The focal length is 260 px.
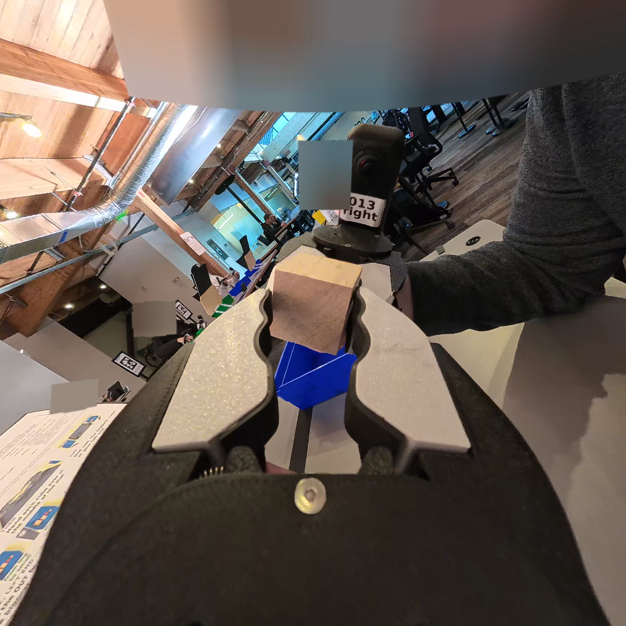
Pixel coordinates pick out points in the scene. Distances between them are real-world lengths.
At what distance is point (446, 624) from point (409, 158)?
10.931ft

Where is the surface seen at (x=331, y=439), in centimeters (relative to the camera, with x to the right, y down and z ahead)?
(3.7, 25.0, 51.9)

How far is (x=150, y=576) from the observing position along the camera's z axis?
0.130 feet

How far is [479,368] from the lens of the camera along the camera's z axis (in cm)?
41.0

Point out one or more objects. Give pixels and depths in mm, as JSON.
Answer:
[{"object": "single pale wooden cube", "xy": [313, 310], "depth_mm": 129}, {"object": "grey counter", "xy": [558, 389], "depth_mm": 320}, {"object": "blue bin", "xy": [313, 379], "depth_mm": 563}]

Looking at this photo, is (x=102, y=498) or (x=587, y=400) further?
(x=587, y=400)

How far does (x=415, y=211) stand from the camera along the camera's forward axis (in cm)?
250.1

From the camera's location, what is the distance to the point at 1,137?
2.668 meters

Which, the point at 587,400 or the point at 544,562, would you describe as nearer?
the point at 544,562

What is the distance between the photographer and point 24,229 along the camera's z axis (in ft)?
9.273

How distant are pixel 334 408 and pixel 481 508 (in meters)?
0.556

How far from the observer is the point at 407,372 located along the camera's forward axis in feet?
0.261

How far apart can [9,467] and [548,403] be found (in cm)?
73.2

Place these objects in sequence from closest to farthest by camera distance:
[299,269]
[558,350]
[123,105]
[299,269] → [558,350] → [123,105]

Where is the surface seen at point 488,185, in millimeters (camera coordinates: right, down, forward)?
(1620, -1180, 2423)

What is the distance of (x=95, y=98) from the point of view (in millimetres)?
2638

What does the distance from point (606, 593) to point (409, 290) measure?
0.954 ft

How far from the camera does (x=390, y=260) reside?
0.217 meters
